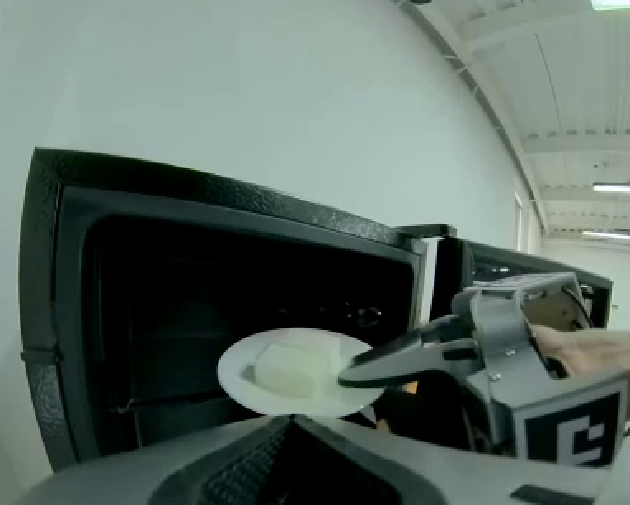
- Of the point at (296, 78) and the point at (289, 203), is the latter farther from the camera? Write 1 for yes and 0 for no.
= 0
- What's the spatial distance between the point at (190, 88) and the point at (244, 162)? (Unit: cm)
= 25.7
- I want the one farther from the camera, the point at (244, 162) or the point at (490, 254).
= point at (244, 162)
